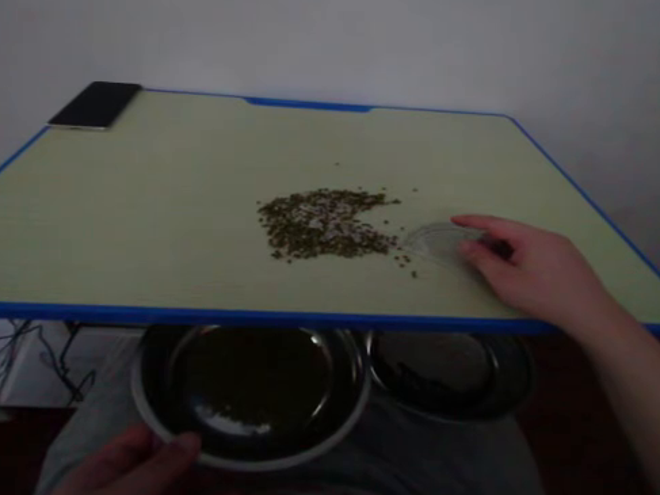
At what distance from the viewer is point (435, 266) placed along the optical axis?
0.397 m

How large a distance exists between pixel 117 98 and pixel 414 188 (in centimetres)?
42.2

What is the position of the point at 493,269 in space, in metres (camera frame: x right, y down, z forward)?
(0.125, 0.019, 0.354)

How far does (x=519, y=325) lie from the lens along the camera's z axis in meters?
0.367

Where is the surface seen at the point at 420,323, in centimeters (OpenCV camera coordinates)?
(6.8, 7.2, 36.3)

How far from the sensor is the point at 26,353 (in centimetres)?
86.9

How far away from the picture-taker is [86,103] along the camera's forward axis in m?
0.504

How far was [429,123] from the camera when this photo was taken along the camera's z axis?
588 millimetres

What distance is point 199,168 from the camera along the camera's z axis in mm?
451

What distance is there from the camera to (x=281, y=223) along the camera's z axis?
403 millimetres

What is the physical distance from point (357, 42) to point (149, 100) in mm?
322

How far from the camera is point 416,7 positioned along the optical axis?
1.773 ft

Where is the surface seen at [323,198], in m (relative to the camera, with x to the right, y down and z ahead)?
(-0.006, -0.067, 0.437)

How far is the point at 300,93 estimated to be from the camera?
23.22 inches

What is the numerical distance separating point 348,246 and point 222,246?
0.111m

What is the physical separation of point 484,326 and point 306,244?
163mm

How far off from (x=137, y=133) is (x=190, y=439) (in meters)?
0.398

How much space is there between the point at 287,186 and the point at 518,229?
225 mm
